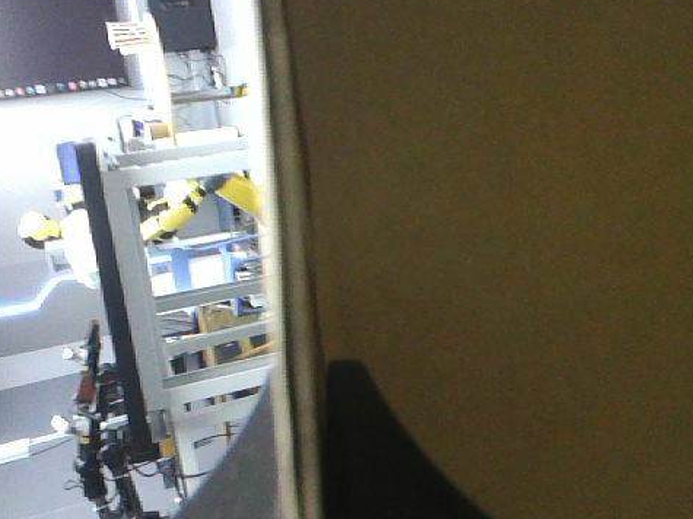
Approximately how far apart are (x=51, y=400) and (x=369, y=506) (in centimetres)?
506.1

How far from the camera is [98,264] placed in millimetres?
1680

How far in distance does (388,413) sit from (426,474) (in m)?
0.015

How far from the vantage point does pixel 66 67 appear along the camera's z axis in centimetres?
464.5

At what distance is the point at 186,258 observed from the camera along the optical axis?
13.572ft

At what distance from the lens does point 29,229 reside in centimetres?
306.7

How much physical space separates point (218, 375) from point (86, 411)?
0.338 metres

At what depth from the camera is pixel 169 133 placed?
3.589 meters

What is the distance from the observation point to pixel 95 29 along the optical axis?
466.0cm

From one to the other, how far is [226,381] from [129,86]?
137.16 inches

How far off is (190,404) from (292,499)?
193.7 centimetres

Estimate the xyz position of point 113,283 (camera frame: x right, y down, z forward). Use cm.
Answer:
(-55.6, 5.7, 170.2)

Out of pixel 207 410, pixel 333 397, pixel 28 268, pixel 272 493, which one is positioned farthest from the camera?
pixel 28 268

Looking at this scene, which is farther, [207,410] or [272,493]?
[207,410]

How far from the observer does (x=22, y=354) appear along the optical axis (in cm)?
492.8

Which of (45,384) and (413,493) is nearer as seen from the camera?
(413,493)

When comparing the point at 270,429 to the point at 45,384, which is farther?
the point at 45,384

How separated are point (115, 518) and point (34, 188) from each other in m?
3.457

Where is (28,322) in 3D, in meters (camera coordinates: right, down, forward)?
(-2.193, 0.438, 4.932)

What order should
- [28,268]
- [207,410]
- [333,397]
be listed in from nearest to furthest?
[333,397] < [207,410] < [28,268]

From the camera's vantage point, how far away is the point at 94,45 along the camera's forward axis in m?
4.678

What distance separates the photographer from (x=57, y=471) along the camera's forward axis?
156.43 inches

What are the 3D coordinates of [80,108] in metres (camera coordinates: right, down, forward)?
(-1.783, -1.016, 4.749)
